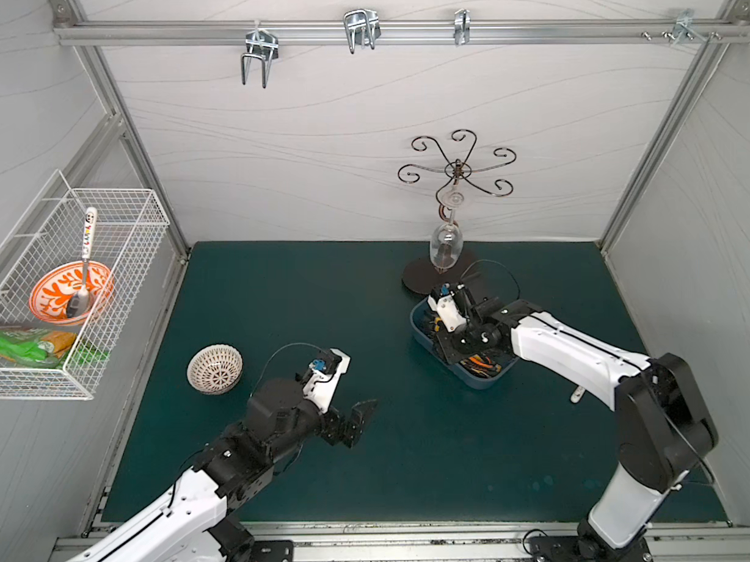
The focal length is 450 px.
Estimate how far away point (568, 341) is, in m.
0.584
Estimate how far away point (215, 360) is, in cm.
98.2
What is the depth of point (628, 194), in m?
1.137
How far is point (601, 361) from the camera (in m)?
0.537
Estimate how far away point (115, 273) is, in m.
0.661
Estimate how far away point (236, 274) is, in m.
1.194
